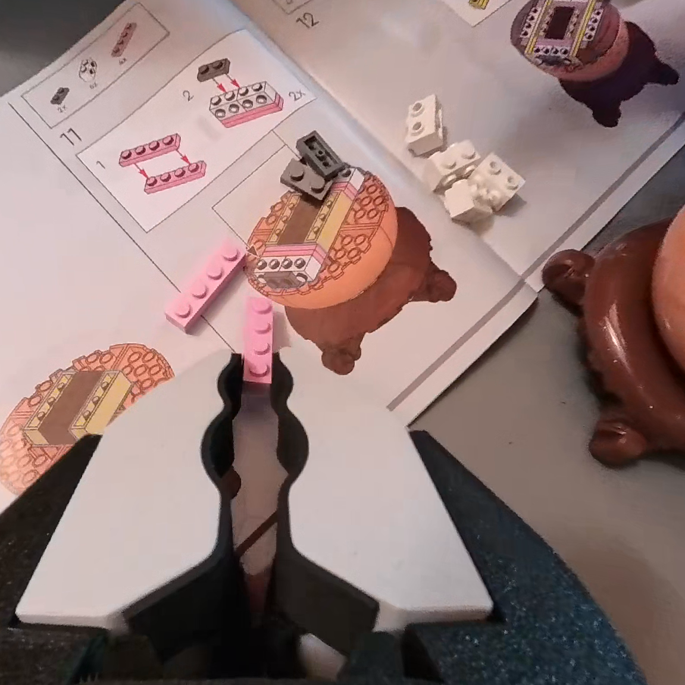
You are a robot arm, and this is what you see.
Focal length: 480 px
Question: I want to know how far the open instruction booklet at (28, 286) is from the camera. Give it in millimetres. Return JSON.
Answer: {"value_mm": 137}

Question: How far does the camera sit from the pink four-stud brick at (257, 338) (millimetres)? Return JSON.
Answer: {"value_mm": 143}

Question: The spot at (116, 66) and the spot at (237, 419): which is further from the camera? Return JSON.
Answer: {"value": "spot at (116, 66)"}

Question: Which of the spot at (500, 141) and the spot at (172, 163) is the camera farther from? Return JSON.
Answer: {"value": "spot at (500, 141)"}

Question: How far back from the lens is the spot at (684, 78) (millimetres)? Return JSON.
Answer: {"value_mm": 251}

